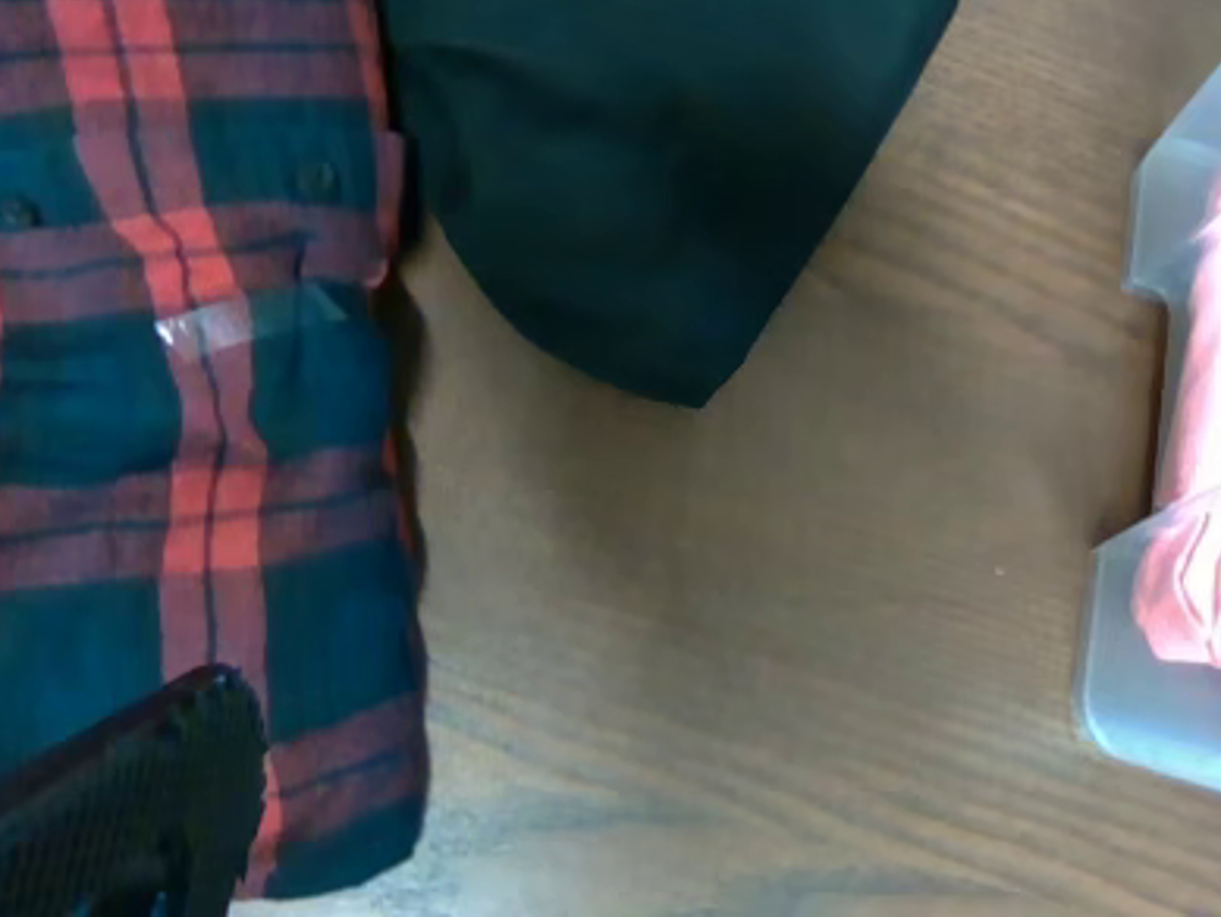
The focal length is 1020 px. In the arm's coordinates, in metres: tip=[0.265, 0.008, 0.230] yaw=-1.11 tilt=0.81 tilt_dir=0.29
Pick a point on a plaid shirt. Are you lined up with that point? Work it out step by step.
Plaid shirt: at (61, 164)
Going straight down, the gripper lands at: (587, 711)
Gap right in the image ≈ -0.149 m
Gap up in the image ≈ 0.136 m
Image right, in the arm's axes = (cos(yaw), sin(yaw)) = (cos(-1.11), sin(-1.11)) = (0.445, -0.896)
Image up, in the arm's axes = (-sin(yaw), cos(yaw)) = (0.896, 0.445)
Move = gap right × image right + gap up × image up = -0.149 × (0.445, -0.896) + 0.136 × (0.896, 0.445) = (0.056, 0.194) m
Goal = tip + move = (0.265, 0.008) + (0.056, 0.194) = (0.321, 0.202) m
Length of the move = √(0.056² + 0.194²) = 0.202 m
Lined up (within 0.02 m)? 0.202 ≥ 0.02, so no
